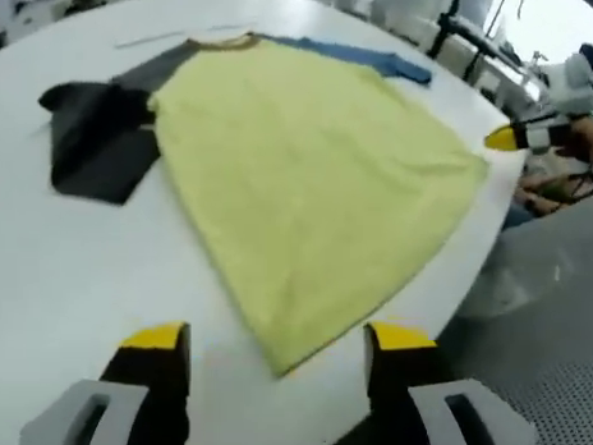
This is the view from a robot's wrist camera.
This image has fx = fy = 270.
Ranking the point at [367, 299] and the point at [280, 402] by depth, the farther comes out as the point at [367, 299].
The camera is separated from the point at [113, 216] by 16.3 centimetres.
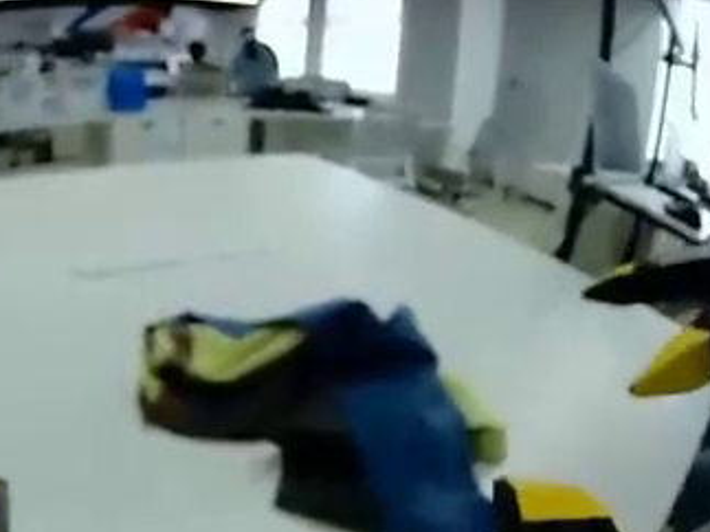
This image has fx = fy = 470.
Ranking the point at [100, 150] and the point at [447, 3] by depth, the farther comes out as the point at [447, 3].
The camera is separated from the point at [568, 5] by 410.6 centimetres.
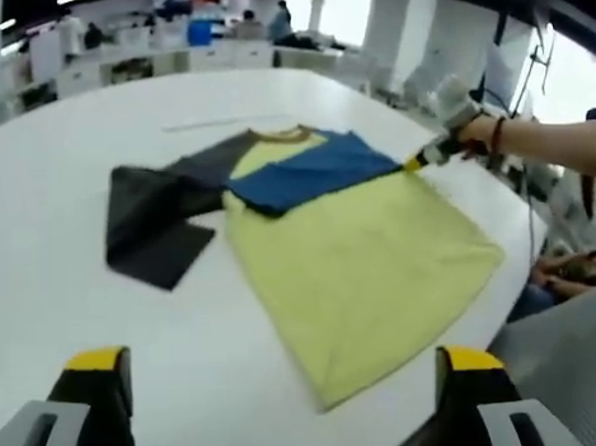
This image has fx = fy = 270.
Ranking the point at [125, 282] and the point at [259, 108] by depth, the farther comes out as the point at [259, 108].
The camera is separated from the point at [353, 234] by 31.1 centimetres.
